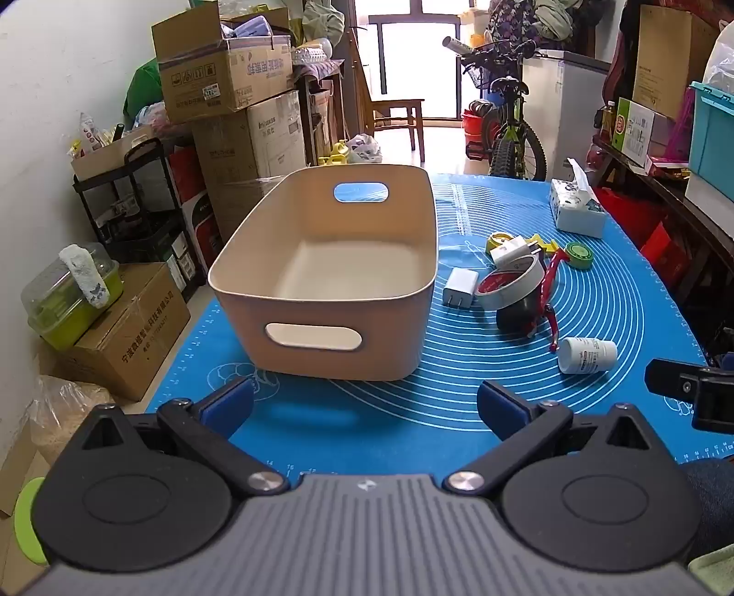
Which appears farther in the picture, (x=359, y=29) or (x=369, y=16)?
(x=369, y=16)

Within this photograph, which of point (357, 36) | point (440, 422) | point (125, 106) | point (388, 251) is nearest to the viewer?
point (440, 422)

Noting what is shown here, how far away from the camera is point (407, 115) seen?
2199mm

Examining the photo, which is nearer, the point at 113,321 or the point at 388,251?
the point at 388,251

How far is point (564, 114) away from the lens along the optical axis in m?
1.227

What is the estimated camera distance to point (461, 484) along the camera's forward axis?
5.9cm

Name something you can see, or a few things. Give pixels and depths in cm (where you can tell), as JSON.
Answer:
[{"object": "black cart", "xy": [133, 206]}, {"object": "white charger plug", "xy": [460, 286], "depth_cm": 39.6}, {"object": "beige plastic bin", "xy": [321, 330]}, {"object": "green round tin", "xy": [579, 254], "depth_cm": 44.1}, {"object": "bicycle", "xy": [509, 133]}, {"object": "white pill bottle", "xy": [588, 355], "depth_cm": 28.6}]

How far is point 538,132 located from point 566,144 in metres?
0.289

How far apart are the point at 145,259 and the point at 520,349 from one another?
116.8 cm

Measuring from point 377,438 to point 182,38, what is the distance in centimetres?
110.4

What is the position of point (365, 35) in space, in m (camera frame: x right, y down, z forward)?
(-0.018, -2.243, 2.262)

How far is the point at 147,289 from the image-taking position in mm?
876

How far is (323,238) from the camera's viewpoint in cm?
52.6

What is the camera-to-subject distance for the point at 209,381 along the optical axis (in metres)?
0.336

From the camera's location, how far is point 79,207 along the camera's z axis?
87.1 centimetres

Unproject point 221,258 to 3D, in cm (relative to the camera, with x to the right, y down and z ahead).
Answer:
(-13.9, -4.0, 30.3)

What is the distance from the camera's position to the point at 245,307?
264mm

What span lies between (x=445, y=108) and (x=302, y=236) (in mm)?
3101
